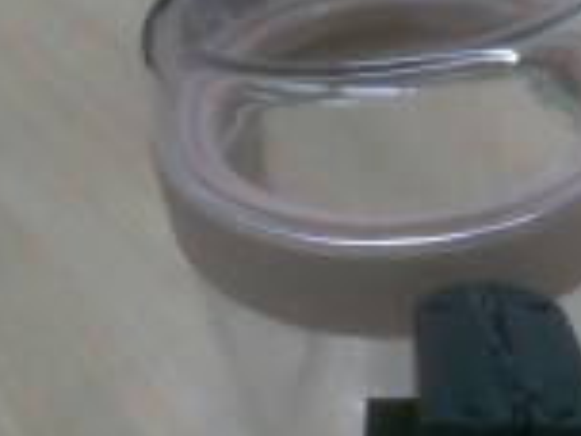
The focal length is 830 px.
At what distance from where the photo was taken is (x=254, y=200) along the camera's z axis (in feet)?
0.384

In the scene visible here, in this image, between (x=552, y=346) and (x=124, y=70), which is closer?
(x=552, y=346)

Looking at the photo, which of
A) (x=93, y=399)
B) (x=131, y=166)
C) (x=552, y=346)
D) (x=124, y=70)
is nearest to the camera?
(x=552, y=346)

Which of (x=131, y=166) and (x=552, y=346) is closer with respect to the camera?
(x=552, y=346)

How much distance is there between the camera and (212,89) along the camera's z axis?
14.2cm

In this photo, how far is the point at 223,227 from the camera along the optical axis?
0.383ft

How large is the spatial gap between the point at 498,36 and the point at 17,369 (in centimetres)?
15.7

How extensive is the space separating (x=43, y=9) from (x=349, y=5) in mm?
274

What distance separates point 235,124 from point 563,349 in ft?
0.246

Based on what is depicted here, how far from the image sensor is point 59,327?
0.791ft

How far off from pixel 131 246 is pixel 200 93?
130mm

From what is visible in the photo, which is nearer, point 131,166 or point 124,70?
point 131,166

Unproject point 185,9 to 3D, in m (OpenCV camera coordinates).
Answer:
(-0.018, -0.036, 0.154)

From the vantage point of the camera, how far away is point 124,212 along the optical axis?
0.277 meters

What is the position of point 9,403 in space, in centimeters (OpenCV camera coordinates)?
(-7.2, 4.8, 22.2)

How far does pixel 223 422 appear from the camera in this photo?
205mm

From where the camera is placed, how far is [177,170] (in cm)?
12.7

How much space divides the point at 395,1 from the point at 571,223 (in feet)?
0.207

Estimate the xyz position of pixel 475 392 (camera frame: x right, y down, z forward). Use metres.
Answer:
(0.018, 0.017, 0.079)

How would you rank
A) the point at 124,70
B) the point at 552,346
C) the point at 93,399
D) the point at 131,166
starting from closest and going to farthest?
the point at 552,346
the point at 93,399
the point at 131,166
the point at 124,70

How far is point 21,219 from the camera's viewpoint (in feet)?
0.921

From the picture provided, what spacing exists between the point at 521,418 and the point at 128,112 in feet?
0.867

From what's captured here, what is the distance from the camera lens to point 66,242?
26.9cm
